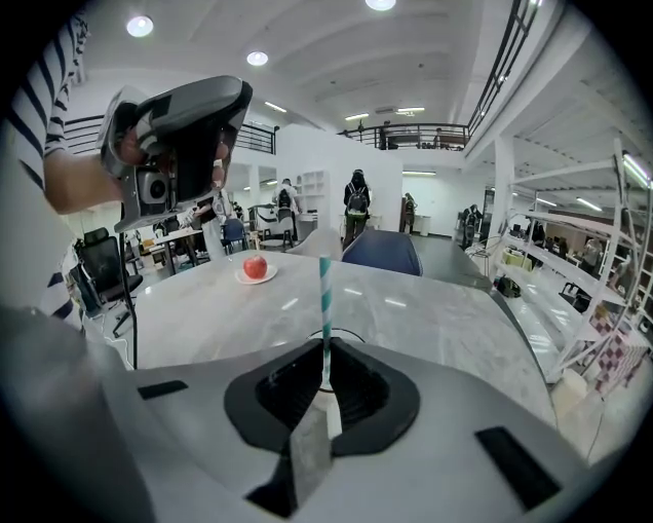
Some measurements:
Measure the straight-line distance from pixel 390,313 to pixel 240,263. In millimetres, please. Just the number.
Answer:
637
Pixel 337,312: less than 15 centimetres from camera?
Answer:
No.
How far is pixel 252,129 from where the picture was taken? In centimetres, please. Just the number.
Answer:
388.1
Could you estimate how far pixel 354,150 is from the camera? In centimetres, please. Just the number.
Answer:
324.5
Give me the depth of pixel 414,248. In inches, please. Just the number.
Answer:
30.9
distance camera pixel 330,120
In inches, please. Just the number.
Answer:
207.1
